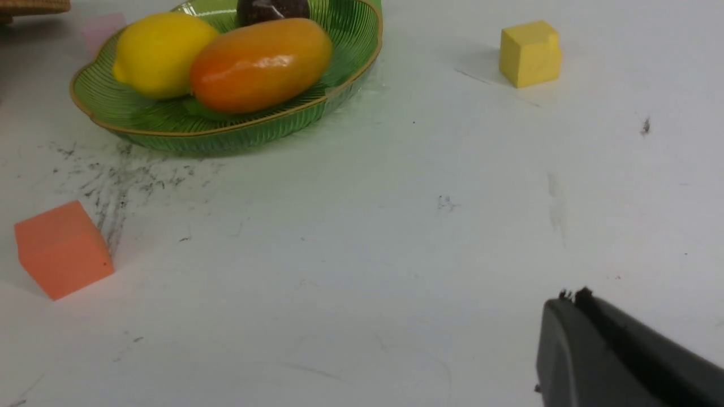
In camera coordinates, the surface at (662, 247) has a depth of 274 mm.
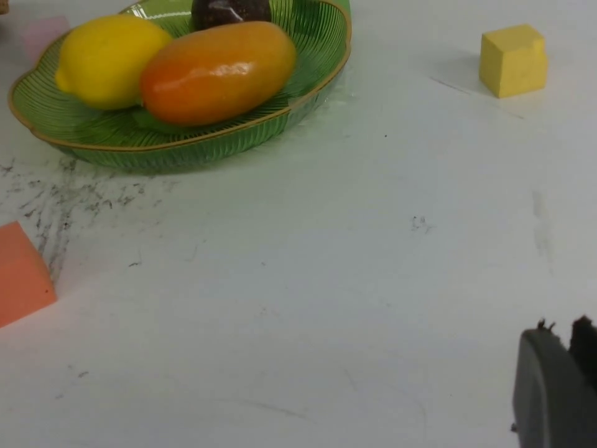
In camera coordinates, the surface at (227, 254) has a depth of 321 mm.
